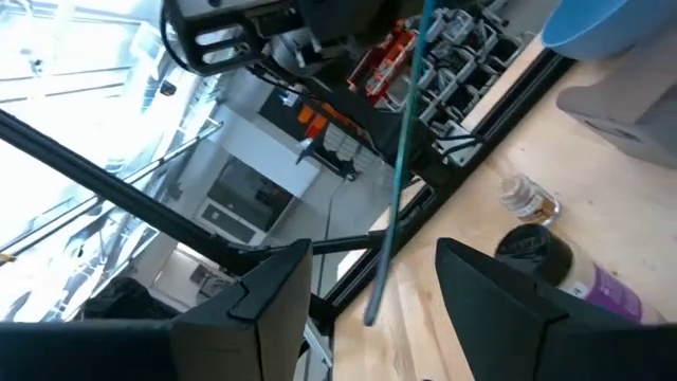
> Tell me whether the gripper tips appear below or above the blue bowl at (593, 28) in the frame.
below
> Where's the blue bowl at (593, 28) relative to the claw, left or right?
right
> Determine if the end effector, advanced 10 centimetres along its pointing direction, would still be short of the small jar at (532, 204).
yes
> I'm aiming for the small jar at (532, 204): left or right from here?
right
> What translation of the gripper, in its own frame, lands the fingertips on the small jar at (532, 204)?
19.1 centimetres right, 8.2 centimetres down, 23.4 centimetres forward
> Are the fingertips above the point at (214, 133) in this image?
no
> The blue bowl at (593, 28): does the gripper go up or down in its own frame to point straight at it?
up
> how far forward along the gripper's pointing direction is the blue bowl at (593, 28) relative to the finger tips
32.5 centimetres
